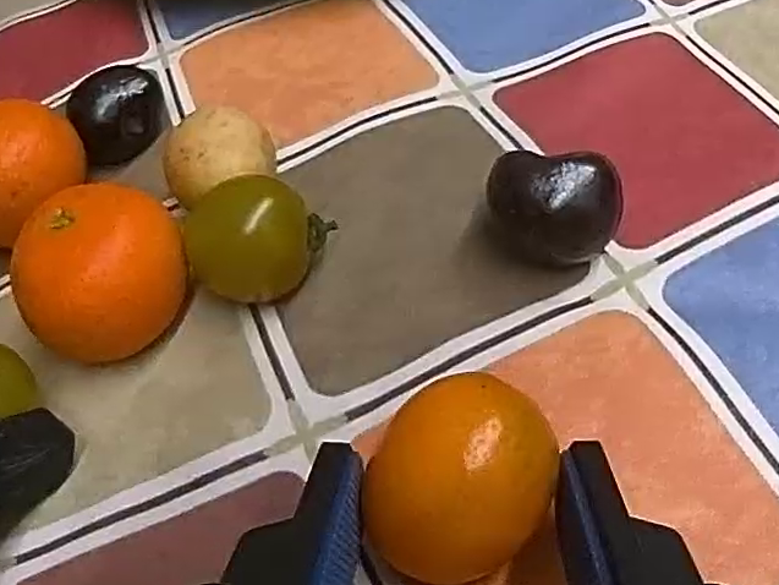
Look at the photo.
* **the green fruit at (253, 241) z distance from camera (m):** 0.148
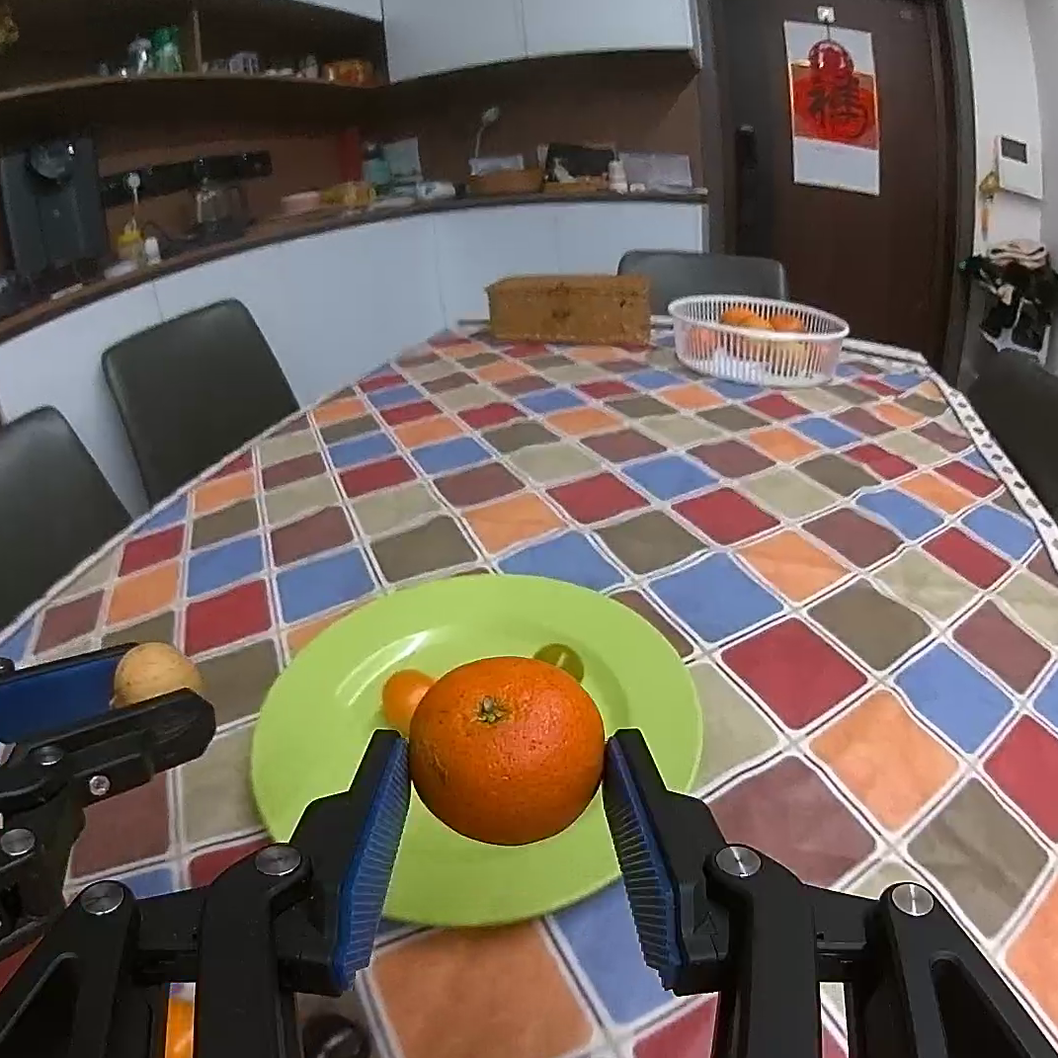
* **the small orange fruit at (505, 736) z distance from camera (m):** 0.107
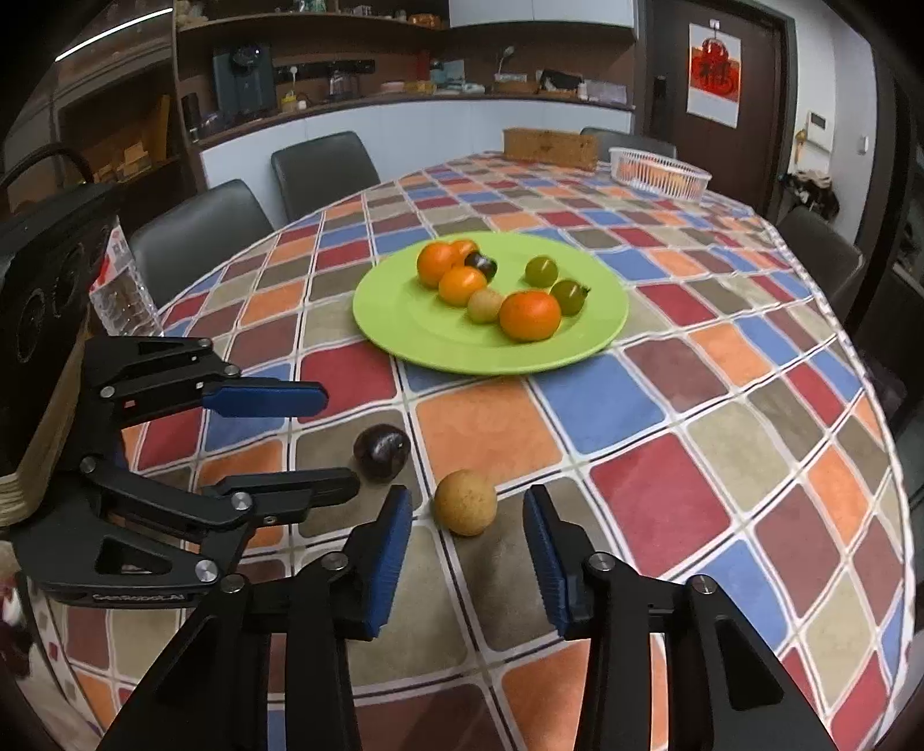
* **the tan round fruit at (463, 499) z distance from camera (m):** 0.143
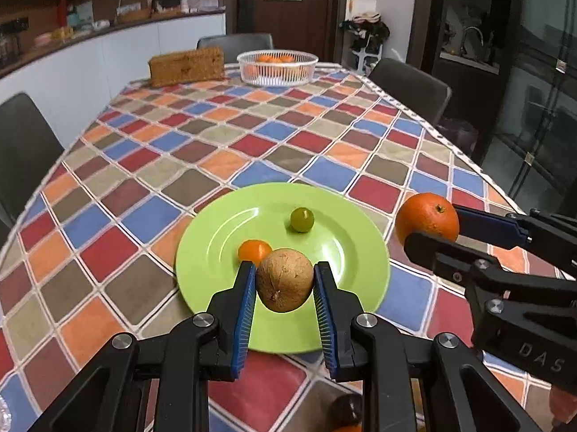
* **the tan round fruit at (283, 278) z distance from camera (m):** 0.102
